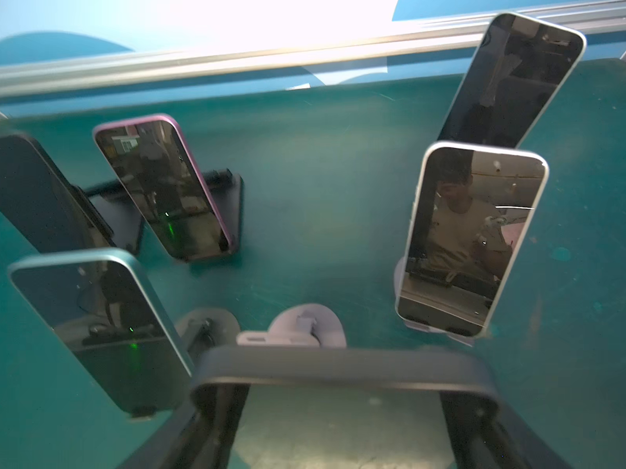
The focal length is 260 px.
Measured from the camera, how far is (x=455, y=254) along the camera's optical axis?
0.627ft

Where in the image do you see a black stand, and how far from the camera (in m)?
(237, 203), 0.359 m

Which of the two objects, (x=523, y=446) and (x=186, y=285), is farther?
(x=186, y=285)

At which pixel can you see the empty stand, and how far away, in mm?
(306,326), 279 mm

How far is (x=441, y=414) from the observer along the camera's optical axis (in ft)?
0.231

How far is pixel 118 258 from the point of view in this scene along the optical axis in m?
0.158

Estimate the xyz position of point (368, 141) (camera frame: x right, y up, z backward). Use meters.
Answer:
(0.085, 0.131, -0.380)

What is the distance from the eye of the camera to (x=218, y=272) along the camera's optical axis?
0.329 m

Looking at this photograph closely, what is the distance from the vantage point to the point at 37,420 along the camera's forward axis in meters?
0.290

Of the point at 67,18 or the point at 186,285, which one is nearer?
the point at 186,285

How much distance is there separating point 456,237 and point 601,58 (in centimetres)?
47.2

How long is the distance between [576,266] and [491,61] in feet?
0.725

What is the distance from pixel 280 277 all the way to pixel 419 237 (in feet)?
0.561

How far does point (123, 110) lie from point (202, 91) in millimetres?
154

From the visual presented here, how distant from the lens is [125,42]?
0.444 metres

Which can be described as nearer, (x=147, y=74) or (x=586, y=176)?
(x=586, y=176)

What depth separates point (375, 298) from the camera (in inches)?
11.16

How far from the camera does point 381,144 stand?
373 millimetres

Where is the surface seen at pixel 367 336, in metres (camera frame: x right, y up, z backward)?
(0.057, -0.095, -0.269)

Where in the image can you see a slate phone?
(343,364)
